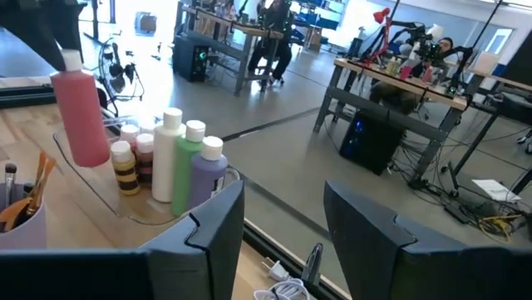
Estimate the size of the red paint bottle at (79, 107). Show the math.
Real size: about 16.5 cm
Endpoints: (64, 49), (95, 166)
Size in pixels = sqrt((95 - 64)^2 + (166 - 49)^2) = 121 px
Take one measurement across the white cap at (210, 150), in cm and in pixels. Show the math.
Real size: about 3.2 cm
Endpoints: (209, 160), (214, 136)
Size in pixels = sqrt((214 - 209)^2 + (160 - 136)^2) = 25 px
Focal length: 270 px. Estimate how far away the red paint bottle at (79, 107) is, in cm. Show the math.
Depth = focal length * real size / size in pixels = 270 * 16.5 / 121 = 36.8 cm
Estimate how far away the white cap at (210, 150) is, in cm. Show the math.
Depth = focal length * real size / size in pixels = 270 * 3.2 / 25 = 34.6 cm
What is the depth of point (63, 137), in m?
0.56
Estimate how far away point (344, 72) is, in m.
3.05
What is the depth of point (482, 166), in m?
3.38
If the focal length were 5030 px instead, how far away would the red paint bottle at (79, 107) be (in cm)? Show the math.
Depth = focal length * real size / size in pixels = 5030 * 16.5 / 121 = 685.9 cm
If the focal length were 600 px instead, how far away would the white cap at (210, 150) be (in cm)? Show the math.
Depth = focal length * real size / size in pixels = 600 * 3.2 / 25 = 76.8 cm
